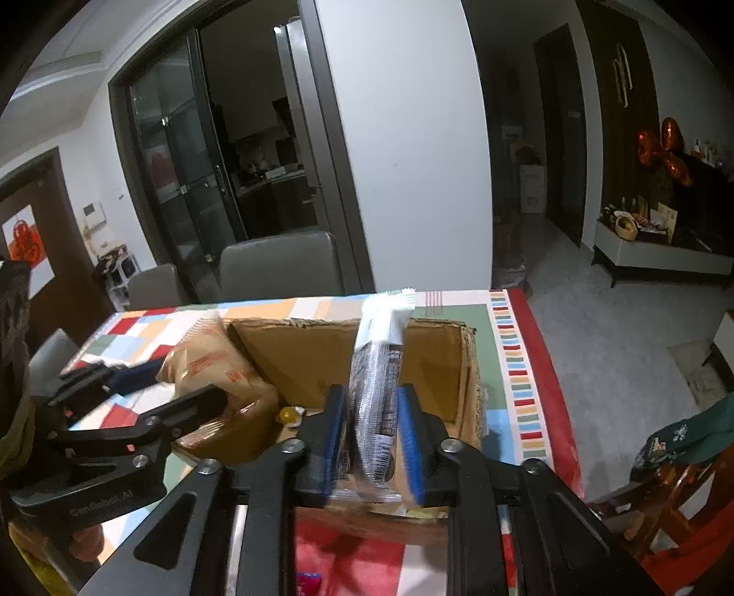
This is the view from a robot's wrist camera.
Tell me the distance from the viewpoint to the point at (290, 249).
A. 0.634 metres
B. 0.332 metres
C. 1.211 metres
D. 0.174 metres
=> A. 0.634 metres
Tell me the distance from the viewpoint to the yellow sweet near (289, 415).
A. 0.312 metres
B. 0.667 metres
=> A. 0.312 metres
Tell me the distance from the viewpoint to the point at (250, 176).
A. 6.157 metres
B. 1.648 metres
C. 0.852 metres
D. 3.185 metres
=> D. 3.185 metres
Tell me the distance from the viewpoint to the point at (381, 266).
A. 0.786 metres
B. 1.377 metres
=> B. 1.377 metres
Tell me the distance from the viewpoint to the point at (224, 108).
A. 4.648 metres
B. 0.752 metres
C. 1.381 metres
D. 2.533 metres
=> D. 2.533 metres
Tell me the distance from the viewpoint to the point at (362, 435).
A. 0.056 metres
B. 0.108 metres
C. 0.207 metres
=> B. 0.108 metres
